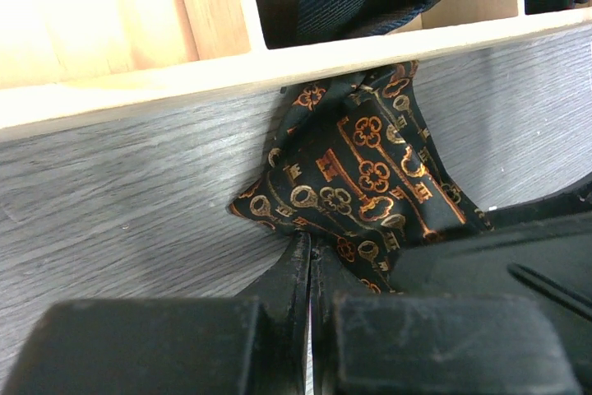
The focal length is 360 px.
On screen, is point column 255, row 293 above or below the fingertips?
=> Below.
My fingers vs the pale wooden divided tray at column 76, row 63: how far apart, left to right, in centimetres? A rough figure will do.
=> 7 cm left.
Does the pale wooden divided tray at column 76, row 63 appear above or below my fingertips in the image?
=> Above.
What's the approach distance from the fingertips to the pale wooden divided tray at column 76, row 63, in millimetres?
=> About 12 mm.
